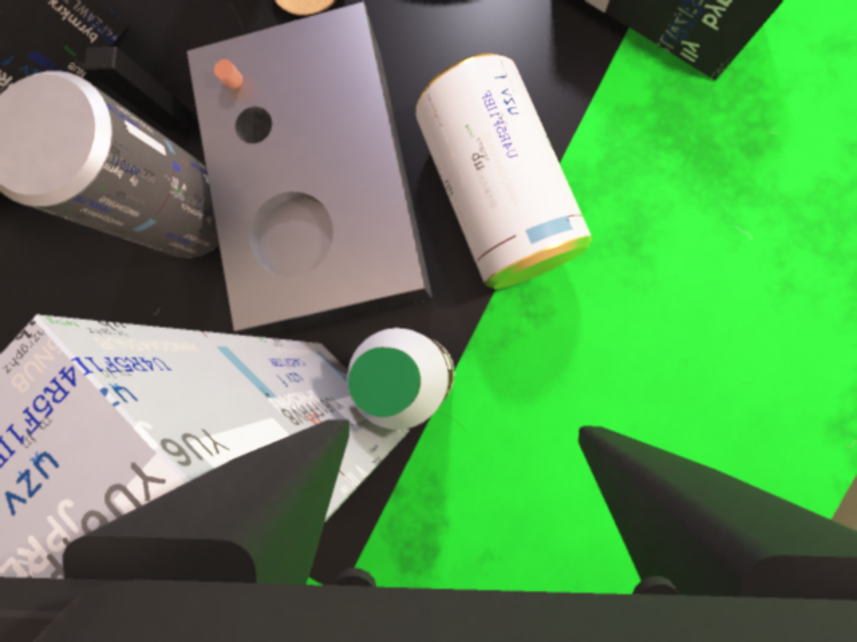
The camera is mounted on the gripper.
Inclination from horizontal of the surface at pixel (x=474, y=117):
11°
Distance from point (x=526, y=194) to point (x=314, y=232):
129 millimetres
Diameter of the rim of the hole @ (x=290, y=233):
51 millimetres
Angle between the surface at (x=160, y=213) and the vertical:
0°
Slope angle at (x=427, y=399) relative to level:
62°
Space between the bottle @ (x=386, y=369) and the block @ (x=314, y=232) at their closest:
21 millimetres
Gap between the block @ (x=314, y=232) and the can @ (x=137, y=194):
7 millimetres
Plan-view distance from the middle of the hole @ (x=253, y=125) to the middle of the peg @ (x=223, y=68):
33 millimetres
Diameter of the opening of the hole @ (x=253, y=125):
24 millimetres
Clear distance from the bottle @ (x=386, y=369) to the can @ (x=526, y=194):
45 millimetres
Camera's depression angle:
83°
